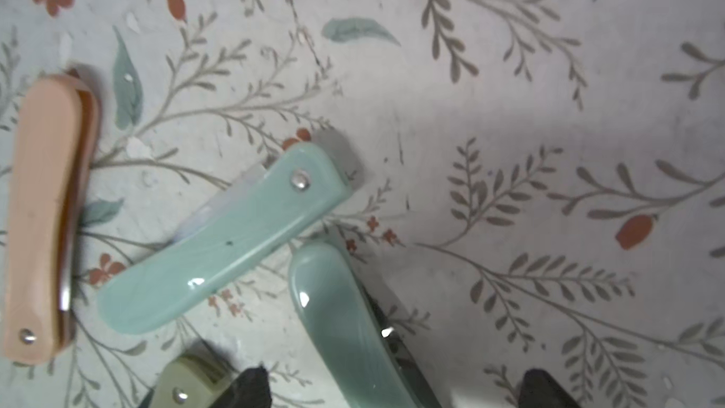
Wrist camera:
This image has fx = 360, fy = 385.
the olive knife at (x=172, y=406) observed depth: 12.3 cm
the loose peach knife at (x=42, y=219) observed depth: 12.4 cm
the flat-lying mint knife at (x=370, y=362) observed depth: 10.9 cm
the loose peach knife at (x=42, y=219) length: 10.2 cm
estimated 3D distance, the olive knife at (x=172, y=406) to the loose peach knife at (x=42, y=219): 7.6 cm
